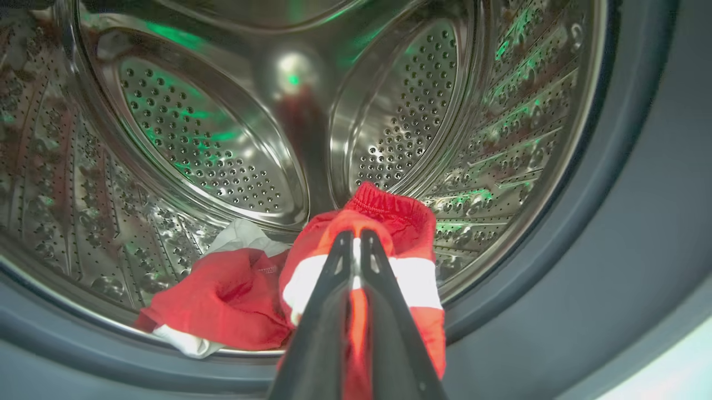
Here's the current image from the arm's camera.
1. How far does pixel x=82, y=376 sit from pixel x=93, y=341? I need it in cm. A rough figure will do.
About 2 centimeters.
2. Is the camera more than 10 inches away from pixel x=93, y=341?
No.
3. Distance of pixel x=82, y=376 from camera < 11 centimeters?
No.
